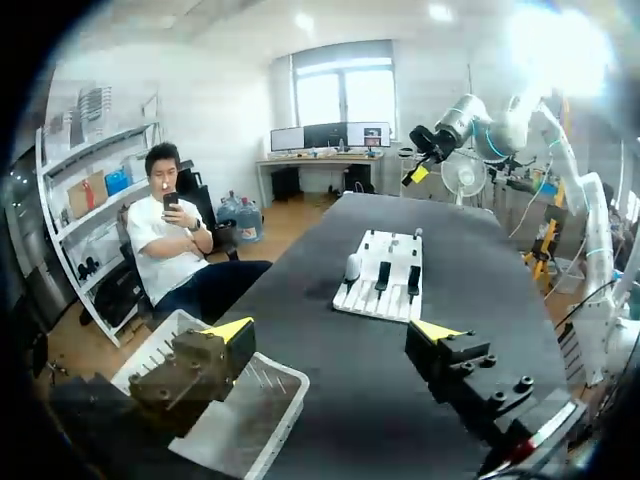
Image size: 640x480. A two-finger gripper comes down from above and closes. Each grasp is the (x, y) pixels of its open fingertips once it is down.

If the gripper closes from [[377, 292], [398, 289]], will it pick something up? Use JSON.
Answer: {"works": false, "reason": "finger_hits_object"}

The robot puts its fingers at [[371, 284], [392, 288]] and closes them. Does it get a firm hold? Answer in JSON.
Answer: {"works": true}

